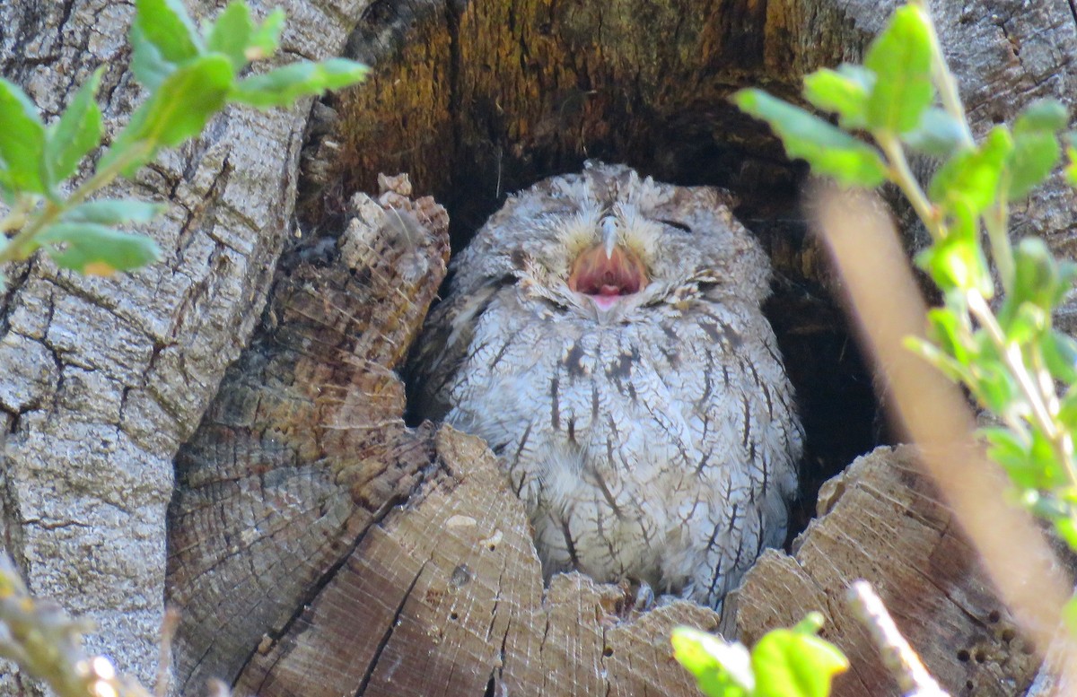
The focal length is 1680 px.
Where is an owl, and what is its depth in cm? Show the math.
Pixel: (621, 378)
Edge pixels: (531, 188), (722, 598)
Apparent size = sqrt((722 - 531)^2 + (598 - 188)^2) = 452 px
True size ≈ 12.5 cm
Depth = focal length * true size / apparent size = 1680 * 12.5 / 452 = 46.5 cm
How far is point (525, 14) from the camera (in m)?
0.48
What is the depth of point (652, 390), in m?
0.45
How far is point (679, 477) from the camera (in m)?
0.44
